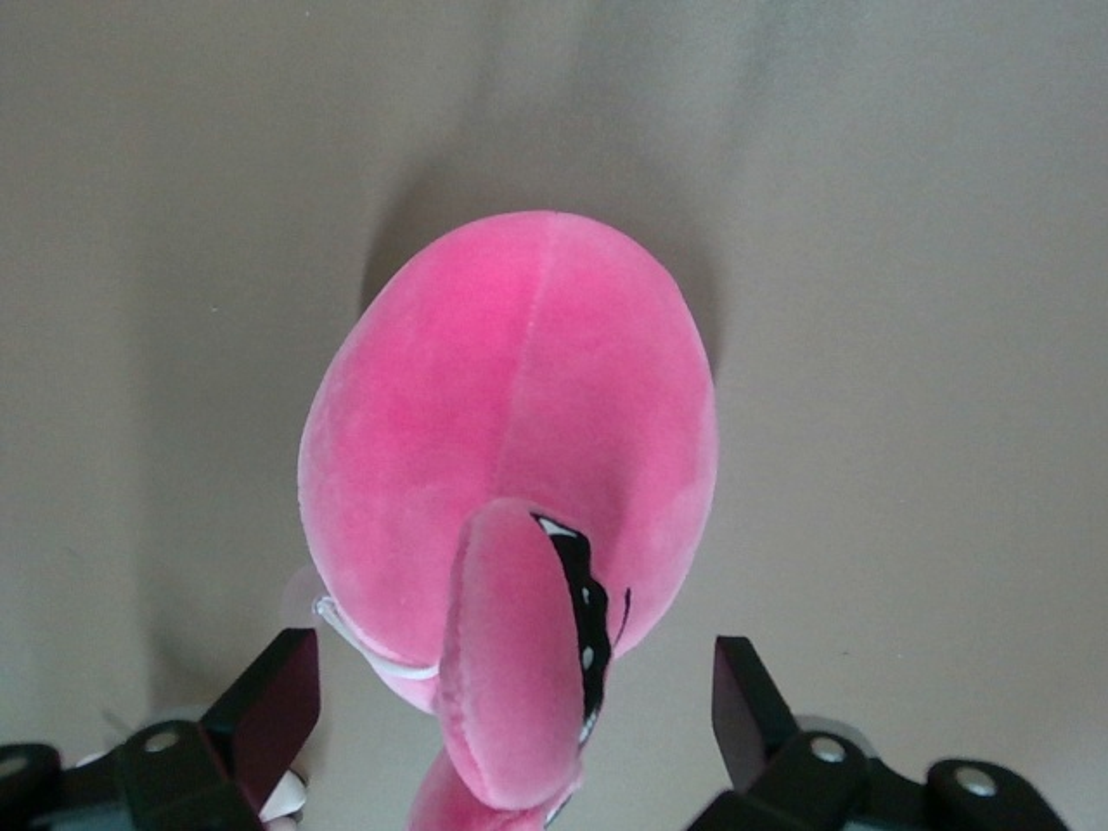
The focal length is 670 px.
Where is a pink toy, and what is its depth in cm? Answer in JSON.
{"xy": [509, 445], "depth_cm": 17.0}
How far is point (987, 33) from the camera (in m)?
0.228
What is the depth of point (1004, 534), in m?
0.306
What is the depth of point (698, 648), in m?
0.357
